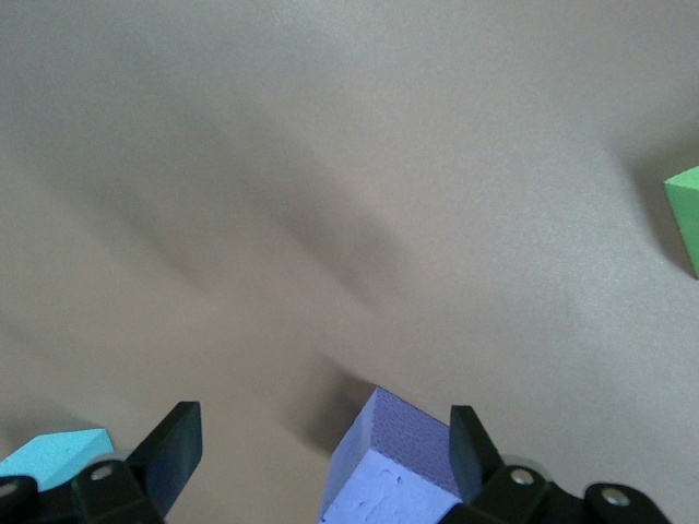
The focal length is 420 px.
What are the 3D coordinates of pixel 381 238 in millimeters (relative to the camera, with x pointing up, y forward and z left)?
(16, 239, -16)

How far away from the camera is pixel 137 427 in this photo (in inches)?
11.68

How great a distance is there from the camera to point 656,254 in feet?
0.730

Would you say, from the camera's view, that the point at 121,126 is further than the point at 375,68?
Yes

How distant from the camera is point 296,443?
0.928 ft

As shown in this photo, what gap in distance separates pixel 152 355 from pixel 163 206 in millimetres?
101

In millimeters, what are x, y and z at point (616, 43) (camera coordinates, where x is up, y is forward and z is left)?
(107, 200, -126)

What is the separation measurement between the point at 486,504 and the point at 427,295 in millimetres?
157

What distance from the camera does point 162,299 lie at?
268 mm

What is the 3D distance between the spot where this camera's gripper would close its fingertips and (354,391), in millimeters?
105

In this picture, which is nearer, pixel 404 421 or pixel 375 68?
pixel 375 68

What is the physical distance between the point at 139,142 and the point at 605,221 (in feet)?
0.860

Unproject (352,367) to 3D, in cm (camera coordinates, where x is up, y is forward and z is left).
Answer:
(-6.2, 26.3, 0.0)

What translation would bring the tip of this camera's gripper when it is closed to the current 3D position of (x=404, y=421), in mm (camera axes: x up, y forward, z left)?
(-28, 81, -40)

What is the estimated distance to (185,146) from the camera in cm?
24.0

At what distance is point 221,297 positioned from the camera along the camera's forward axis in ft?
0.859

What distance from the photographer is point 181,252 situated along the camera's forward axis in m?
0.258

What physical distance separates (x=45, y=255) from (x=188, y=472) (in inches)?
8.18

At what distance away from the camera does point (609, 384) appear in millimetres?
244

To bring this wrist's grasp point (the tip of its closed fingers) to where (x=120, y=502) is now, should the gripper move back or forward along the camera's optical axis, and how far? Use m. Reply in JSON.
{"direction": "back", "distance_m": 0.069}

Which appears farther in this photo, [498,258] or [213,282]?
[213,282]

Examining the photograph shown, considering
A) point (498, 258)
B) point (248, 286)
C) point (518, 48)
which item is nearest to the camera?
point (518, 48)

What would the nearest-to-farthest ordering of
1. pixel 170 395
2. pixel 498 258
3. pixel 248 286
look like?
pixel 498 258
pixel 248 286
pixel 170 395

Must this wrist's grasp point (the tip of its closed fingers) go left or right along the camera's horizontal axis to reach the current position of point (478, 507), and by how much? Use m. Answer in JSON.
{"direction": "right", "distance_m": 0.037}

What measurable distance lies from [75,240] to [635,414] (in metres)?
0.357

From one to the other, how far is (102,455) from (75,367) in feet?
0.214

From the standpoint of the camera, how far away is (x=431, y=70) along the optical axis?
21.3 centimetres
